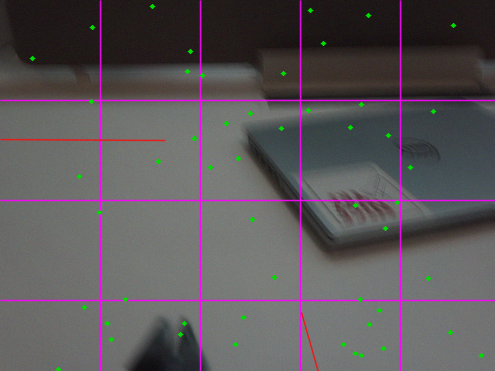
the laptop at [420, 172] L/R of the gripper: right
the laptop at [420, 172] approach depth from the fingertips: 32.6 centimeters
